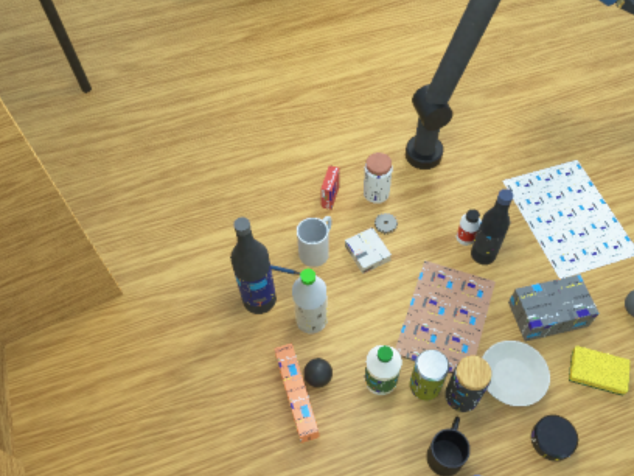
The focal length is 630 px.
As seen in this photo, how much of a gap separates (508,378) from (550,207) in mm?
469

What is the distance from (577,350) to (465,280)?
0.914 ft

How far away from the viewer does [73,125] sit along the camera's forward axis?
1.718 metres

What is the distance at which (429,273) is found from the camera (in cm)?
143.0

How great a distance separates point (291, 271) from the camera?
1443 millimetres

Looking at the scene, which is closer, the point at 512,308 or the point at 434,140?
the point at 512,308

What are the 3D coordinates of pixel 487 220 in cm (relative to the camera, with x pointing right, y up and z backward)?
(36.2, 3.7, -133.3)

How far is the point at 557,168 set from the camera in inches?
62.76

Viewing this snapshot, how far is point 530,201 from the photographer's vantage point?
1542 mm

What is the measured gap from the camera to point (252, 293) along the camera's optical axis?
4.310ft

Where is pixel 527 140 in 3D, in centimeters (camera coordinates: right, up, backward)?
(55.1, 25.3, -164.7)

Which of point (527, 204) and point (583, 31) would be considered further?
point (583, 31)

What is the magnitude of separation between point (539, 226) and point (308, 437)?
2.453ft

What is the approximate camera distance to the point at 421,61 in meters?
1.816

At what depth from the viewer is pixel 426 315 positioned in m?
1.374

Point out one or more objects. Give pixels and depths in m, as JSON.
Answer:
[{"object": "plate", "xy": [516, 374], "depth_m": 1.299}, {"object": "box", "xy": [552, 307], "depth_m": 1.312}, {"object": "mug", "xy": [448, 450], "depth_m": 1.219}, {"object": "ball", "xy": [317, 372], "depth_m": 1.258}]

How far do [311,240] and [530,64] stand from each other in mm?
853

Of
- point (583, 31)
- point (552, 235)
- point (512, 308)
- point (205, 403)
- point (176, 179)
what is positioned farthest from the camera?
point (583, 31)
